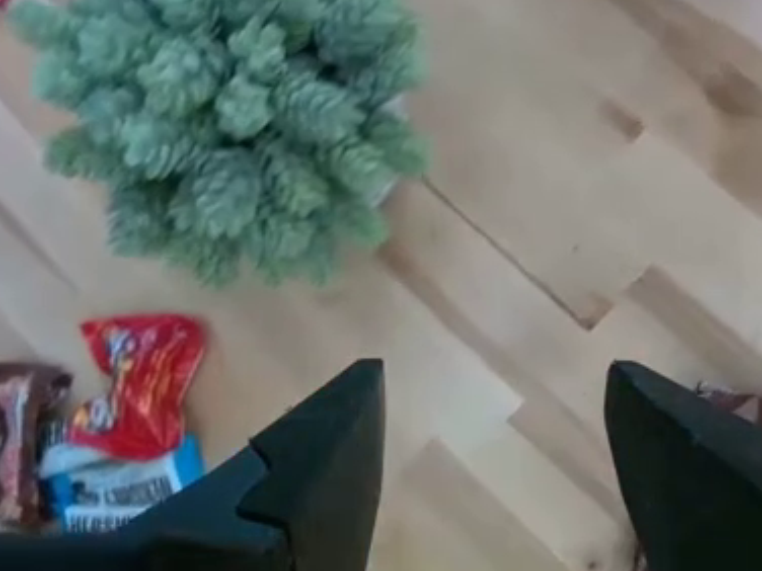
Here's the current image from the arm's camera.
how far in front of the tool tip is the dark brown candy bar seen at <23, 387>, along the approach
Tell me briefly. Something like 215 millimeters.
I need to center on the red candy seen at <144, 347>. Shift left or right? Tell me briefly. Hmm, left.
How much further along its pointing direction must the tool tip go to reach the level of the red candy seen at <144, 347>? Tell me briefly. Approx. 213 millimeters.
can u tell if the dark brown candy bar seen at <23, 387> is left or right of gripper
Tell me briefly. Easy: left.
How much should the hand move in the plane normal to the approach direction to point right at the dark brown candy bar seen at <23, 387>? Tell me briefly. You'd move 242 millimeters to the left and 121 millimeters down.
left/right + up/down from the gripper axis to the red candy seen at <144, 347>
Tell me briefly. Go 171 millimeters to the left and 96 millimeters down.
